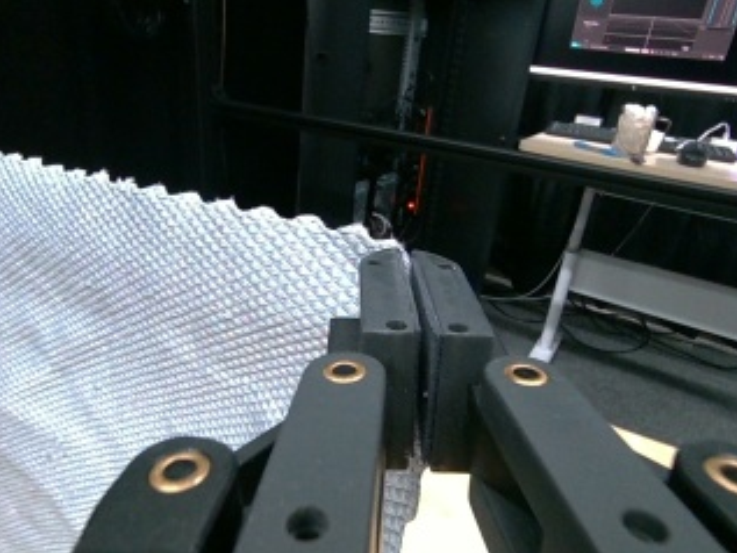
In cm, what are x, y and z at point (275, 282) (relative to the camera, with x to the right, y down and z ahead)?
(-2.5, 0.2, 13.7)

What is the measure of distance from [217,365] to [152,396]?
0.03 m

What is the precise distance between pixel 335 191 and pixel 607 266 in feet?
2.85

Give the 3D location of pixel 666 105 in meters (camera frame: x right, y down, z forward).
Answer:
(0.920, -0.529, 1.559)

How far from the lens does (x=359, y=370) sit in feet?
0.23

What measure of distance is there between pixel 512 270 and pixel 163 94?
143.6cm

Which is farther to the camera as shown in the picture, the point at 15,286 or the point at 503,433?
the point at 15,286

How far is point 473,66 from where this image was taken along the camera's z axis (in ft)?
5.59

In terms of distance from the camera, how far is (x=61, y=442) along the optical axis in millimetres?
187

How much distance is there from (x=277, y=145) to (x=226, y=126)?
224 mm

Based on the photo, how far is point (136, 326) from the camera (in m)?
0.17

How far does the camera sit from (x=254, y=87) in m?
1.55

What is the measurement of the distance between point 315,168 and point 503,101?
1.974 ft

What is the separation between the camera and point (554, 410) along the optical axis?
2.48 inches

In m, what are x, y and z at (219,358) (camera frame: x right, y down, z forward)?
(-0.046, 0.025, 0.155)

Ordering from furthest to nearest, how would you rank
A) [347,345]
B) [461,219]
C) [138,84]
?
[461,219]
[138,84]
[347,345]

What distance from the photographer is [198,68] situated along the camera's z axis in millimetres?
1328

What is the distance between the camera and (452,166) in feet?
6.26

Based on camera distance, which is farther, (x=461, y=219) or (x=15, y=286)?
(x=461, y=219)

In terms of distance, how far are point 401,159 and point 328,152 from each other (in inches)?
21.99

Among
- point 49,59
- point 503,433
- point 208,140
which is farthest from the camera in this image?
point 208,140

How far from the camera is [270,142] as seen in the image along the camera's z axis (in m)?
1.66
